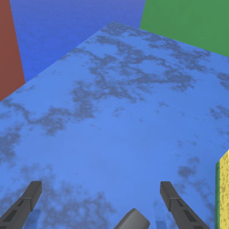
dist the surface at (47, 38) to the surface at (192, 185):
170cm
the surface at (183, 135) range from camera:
21cm
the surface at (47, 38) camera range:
164cm
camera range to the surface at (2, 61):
53cm
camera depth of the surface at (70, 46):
160cm
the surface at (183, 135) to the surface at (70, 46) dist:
154cm
